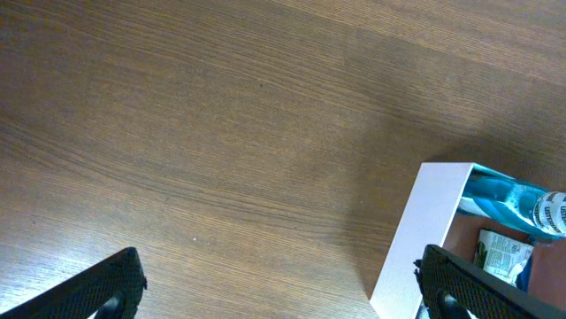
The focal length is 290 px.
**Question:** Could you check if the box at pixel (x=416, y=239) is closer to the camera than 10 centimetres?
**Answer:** no

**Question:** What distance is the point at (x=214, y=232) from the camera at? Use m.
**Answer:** 0.35 metres from the camera.

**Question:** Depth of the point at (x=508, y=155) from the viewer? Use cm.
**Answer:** It's 37 centimetres away.

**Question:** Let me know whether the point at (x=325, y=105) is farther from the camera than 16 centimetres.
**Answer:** yes

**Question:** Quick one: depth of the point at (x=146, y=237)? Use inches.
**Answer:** The point at (x=146, y=237) sits about 14 inches away.

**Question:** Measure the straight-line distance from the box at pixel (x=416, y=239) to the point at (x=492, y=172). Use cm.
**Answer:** It's about 10 centimetres.

